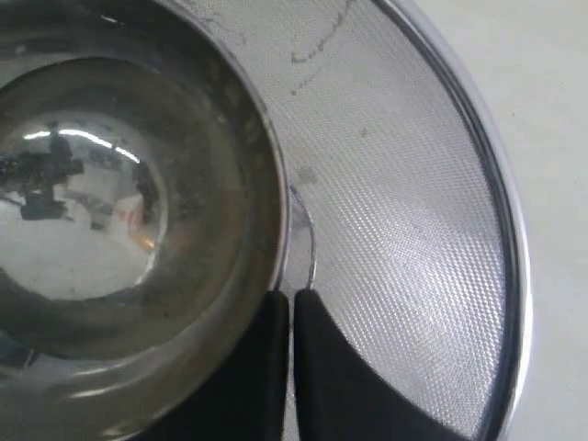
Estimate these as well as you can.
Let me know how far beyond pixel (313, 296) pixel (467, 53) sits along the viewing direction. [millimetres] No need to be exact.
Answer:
91
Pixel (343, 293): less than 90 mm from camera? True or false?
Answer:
False
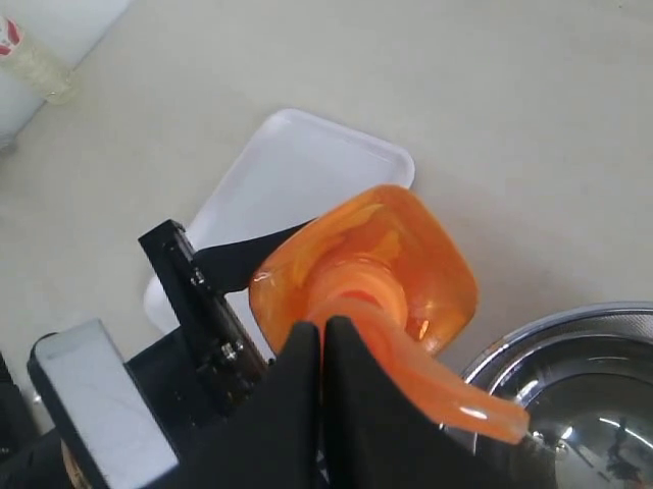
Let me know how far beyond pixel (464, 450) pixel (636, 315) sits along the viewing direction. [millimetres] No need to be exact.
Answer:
181
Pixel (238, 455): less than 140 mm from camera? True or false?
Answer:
True
